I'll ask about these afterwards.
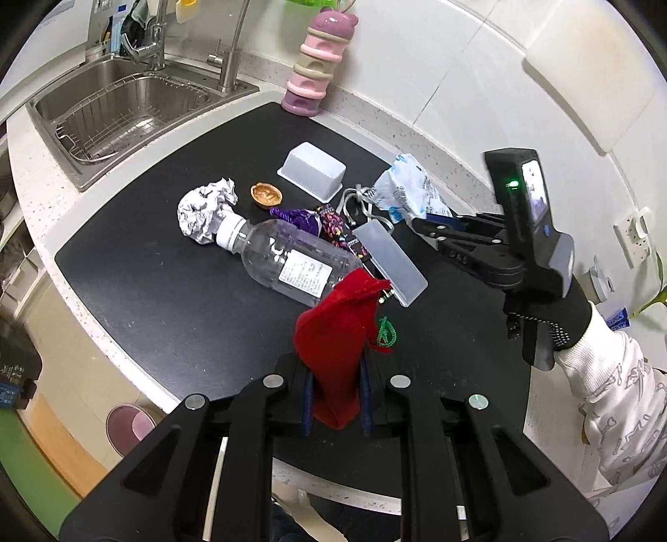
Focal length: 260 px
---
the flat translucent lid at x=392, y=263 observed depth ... 0.292 metres
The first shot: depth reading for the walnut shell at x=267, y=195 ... 0.280 metres
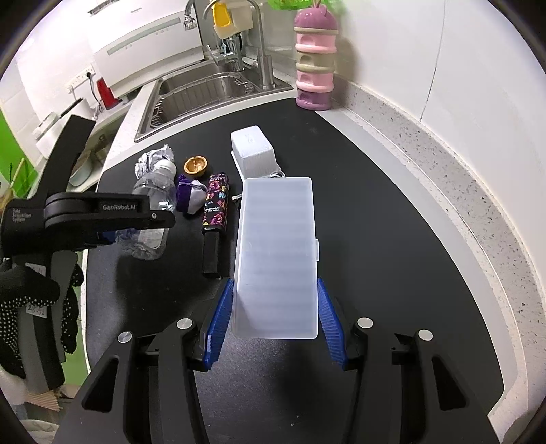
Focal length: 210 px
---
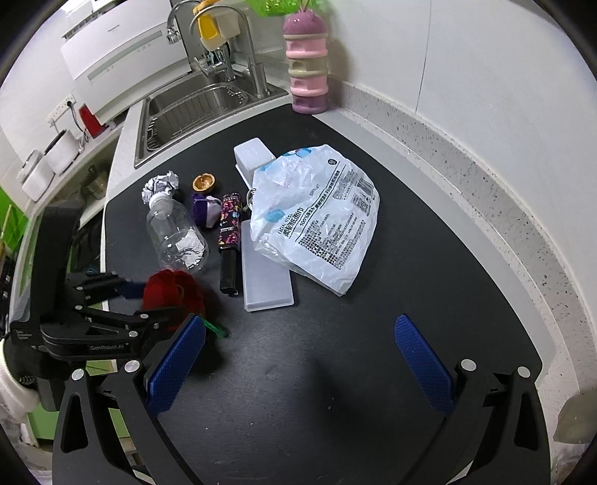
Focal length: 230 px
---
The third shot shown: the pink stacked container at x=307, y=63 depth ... 0.294 metres
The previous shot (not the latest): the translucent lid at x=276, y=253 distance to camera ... 0.119 metres
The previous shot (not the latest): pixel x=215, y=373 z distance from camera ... 0.148 metres
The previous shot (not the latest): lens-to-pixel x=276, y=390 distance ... 0.139 metres
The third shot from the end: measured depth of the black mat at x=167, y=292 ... 0.197 metres
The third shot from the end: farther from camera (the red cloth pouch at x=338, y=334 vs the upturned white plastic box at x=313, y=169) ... the upturned white plastic box
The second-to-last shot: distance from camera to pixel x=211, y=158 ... 0.295 metres
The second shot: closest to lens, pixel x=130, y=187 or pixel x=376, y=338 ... pixel x=376, y=338
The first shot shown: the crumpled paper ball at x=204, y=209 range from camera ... 0.208 metres
